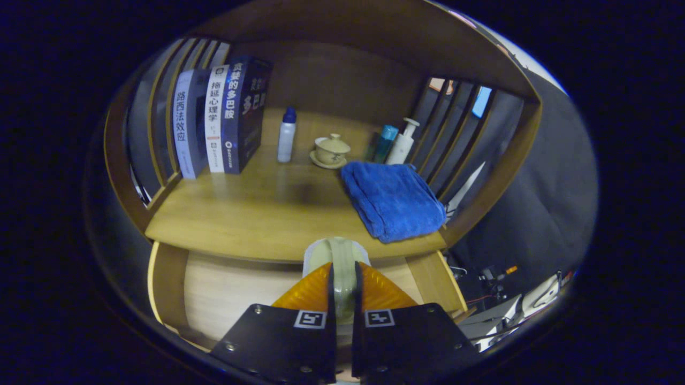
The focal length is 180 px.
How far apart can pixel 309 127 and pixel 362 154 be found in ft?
0.602

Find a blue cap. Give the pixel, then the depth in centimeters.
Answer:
[290, 115], 30.0 centimeters

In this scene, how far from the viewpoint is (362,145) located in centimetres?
48.8

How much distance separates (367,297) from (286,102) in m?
0.456

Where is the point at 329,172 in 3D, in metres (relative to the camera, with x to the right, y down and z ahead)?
(-0.038, -0.068, 0.384)

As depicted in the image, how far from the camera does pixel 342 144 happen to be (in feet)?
1.223

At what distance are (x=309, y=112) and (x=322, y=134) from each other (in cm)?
8.0

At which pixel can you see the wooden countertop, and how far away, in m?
(257,208), 0.248 m

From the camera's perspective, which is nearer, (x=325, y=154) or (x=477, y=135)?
(x=477, y=135)

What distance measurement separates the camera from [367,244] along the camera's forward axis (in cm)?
25.3

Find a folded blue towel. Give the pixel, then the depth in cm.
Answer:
(393, 200), 26.6 cm

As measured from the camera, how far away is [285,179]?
0.326 metres

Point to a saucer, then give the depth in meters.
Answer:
[330, 167], 0.378 meters

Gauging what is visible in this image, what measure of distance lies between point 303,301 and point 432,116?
18.19 inches

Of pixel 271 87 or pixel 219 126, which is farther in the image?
pixel 271 87

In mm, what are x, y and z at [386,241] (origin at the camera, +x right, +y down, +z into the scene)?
(60, 74, 255)

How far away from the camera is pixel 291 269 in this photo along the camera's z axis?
30.2 centimetres

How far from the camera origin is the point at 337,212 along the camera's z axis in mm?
293

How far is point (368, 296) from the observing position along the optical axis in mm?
89

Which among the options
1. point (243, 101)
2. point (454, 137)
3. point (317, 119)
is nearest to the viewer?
point (243, 101)

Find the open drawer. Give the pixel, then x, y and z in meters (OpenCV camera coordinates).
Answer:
(230,289), at (-0.210, 0.185, 0.223)

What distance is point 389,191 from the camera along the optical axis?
0.939 feet
